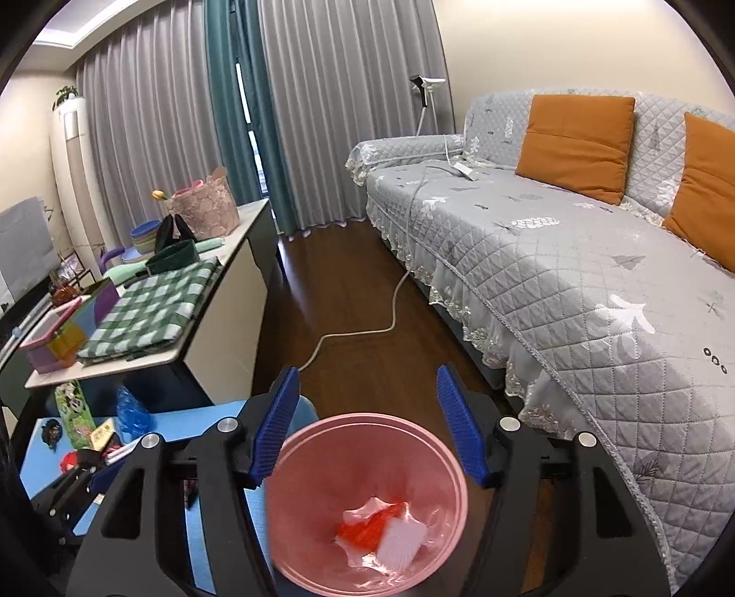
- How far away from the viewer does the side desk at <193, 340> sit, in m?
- Approx. 0.355 m
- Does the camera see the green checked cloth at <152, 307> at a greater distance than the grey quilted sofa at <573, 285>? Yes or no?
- Yes
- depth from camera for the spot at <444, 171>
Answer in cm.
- Approx. 111.2 cm
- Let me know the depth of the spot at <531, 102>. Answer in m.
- Approx. 0.861 m
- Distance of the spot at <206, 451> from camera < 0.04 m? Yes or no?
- No
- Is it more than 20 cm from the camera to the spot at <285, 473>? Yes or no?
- Yes
